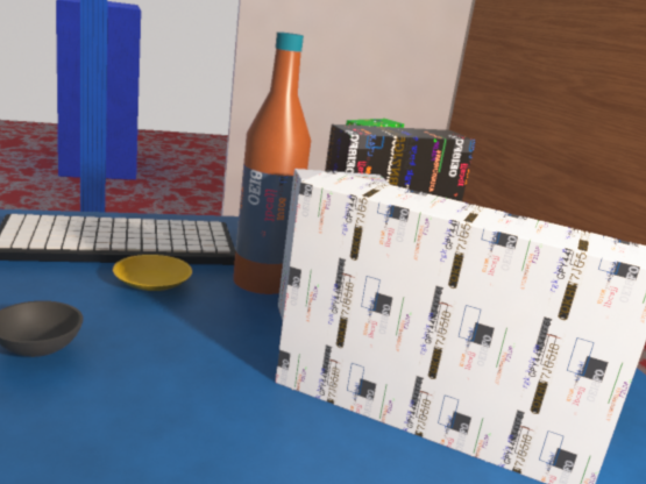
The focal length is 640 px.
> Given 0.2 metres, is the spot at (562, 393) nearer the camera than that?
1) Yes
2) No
2) No
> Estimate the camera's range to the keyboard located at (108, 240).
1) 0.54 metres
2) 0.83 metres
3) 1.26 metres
2) 0.83 metres
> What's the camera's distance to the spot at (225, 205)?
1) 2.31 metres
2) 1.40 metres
1) 2.31 metres
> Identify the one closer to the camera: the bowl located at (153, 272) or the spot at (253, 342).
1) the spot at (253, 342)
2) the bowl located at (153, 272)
1) the spot at (253, 342)
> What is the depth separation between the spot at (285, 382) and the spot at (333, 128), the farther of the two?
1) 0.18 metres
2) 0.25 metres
1) 0.18 metres
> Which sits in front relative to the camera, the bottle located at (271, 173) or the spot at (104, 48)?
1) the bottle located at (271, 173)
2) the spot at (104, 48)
1) the bottle located at (271, 173)
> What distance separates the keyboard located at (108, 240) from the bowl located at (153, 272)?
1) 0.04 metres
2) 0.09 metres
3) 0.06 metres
2) 0.09 metres
